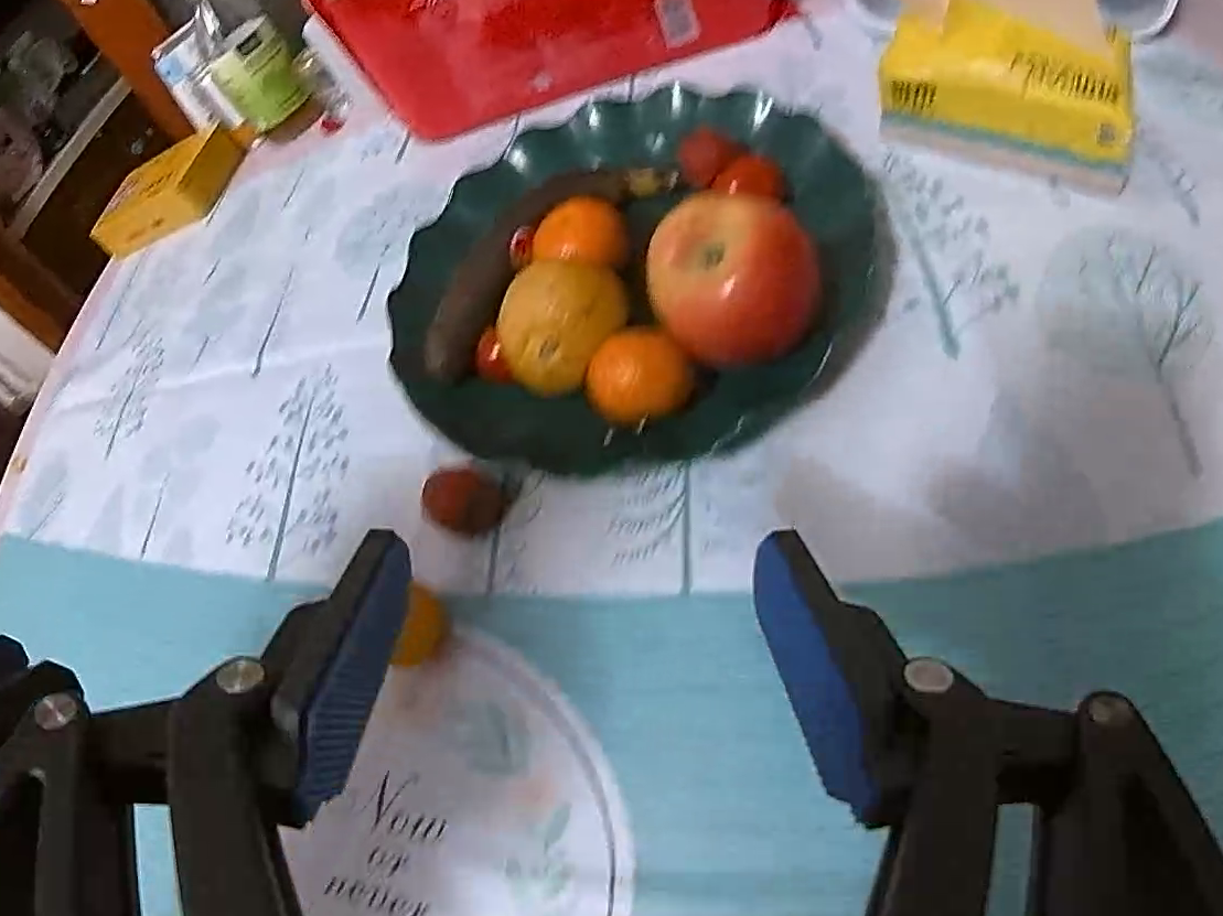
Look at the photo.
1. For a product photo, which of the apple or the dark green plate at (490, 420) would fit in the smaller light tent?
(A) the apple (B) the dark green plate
(A) the apple
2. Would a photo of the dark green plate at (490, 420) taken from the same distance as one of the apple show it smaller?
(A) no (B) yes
(A) no
